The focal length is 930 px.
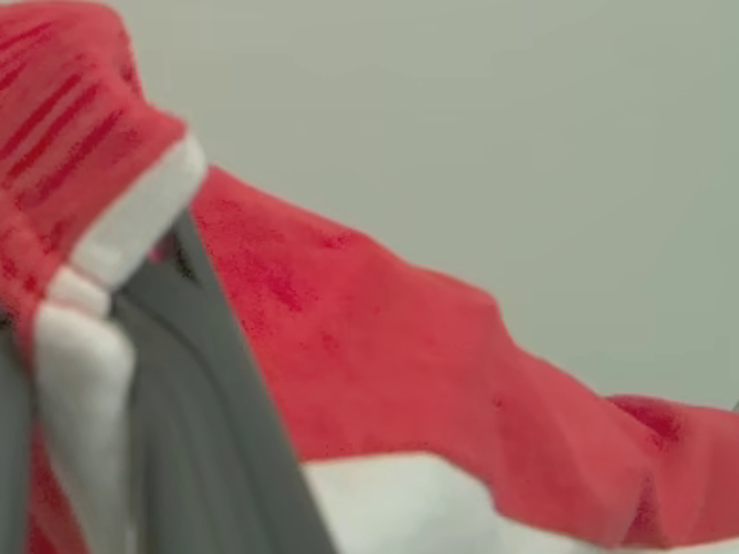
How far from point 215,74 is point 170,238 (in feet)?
1.382

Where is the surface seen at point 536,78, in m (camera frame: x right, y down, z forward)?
(0.108, -0.132, 0.660)

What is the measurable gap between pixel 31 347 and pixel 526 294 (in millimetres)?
729

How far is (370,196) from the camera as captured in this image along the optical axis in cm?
61.8

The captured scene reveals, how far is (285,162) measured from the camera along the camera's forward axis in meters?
0.556

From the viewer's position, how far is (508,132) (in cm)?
67.1

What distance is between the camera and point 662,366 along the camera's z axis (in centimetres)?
99.4

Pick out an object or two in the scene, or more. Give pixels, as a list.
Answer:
- red garment (447, 409)

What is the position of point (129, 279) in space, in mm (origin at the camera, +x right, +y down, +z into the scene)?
(-20, 1, 79)

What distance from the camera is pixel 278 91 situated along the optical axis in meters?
0.522

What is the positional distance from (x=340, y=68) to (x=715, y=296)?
1.822 ft

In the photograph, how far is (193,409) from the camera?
0.070 m

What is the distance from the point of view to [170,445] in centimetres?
6.9

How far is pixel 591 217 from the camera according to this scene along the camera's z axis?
31.01 inches

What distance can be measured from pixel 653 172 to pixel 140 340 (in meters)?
0.774
